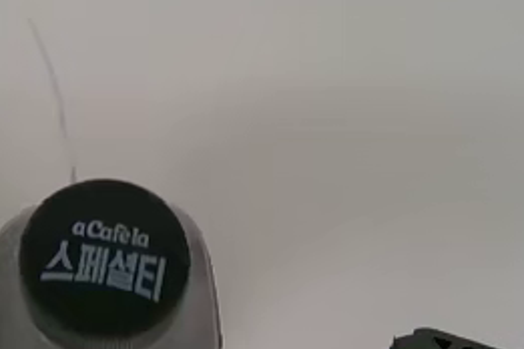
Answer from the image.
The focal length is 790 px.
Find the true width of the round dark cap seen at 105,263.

3.8 cm

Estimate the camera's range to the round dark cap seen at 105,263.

17.4 cm

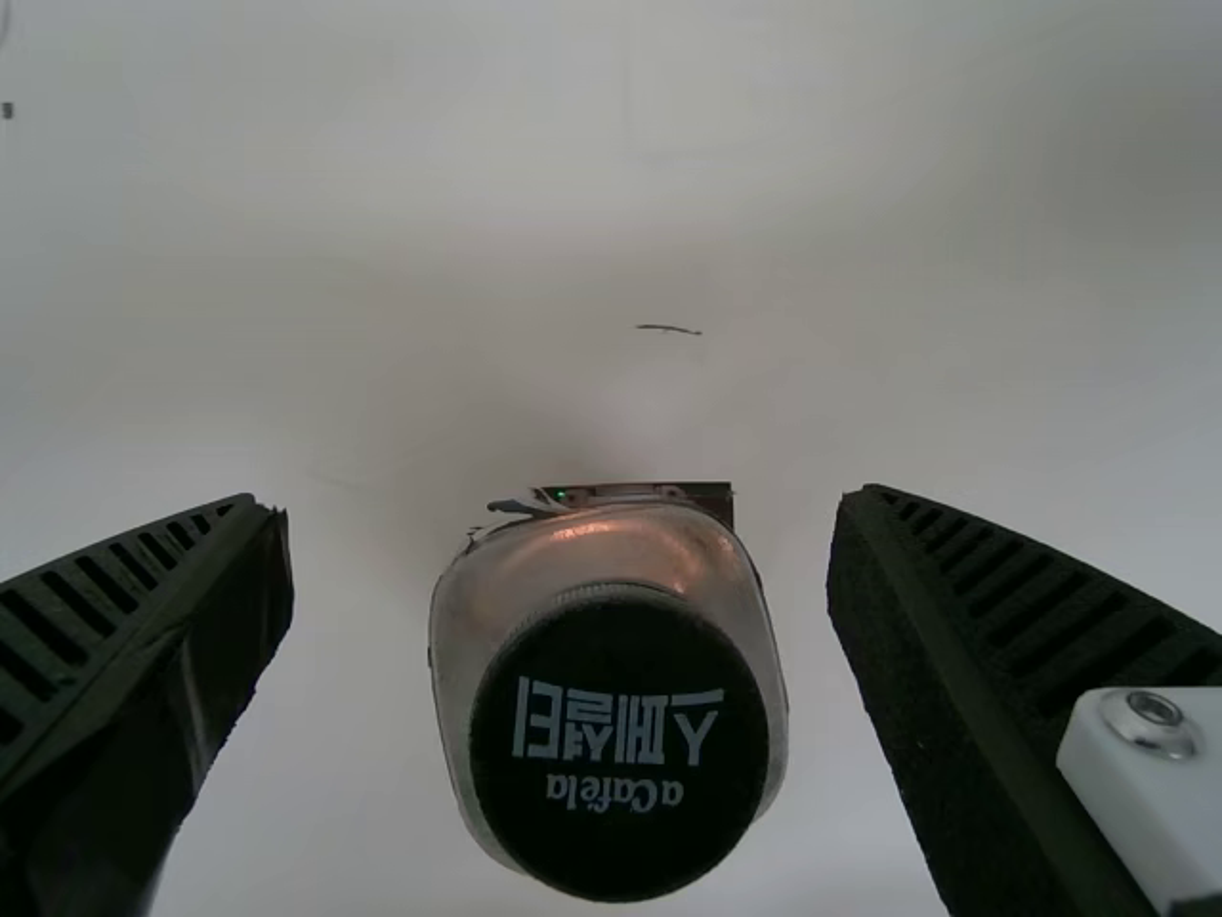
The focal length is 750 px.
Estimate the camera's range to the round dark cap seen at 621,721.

9.5 cm

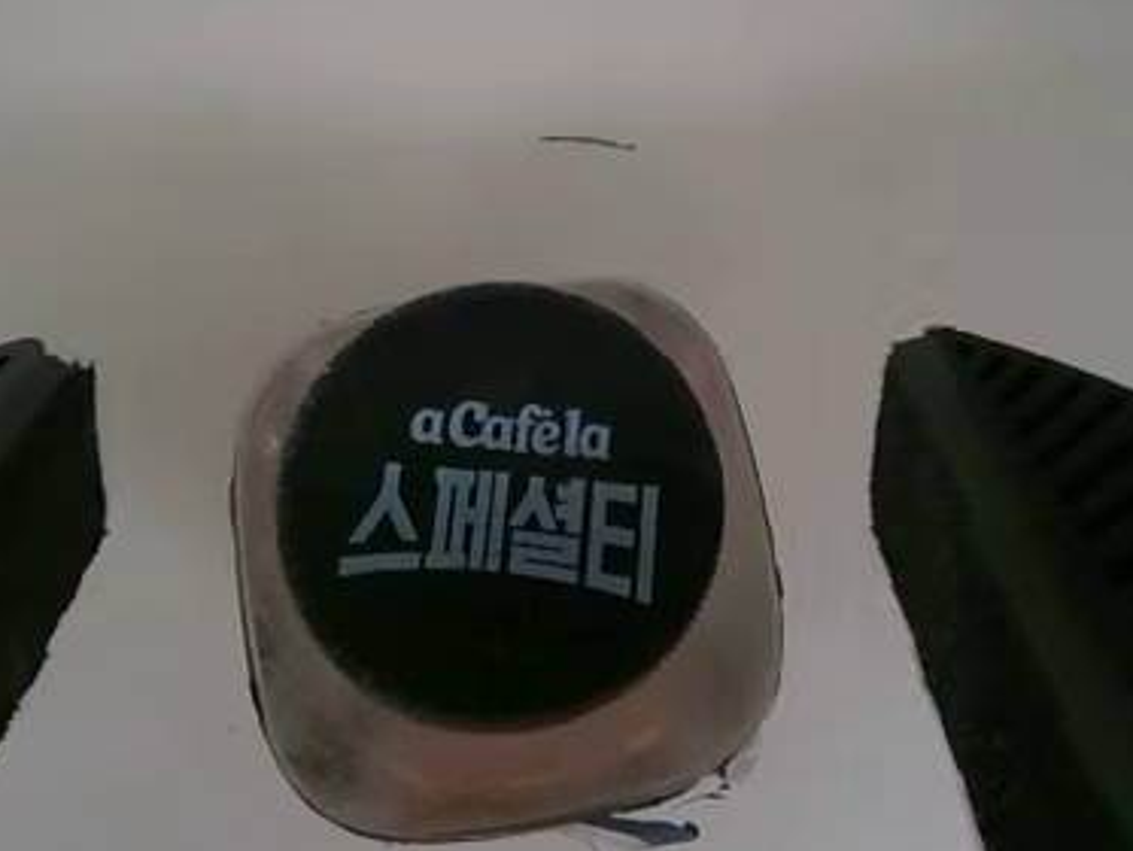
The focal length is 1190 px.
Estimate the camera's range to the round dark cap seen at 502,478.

10.1 cm

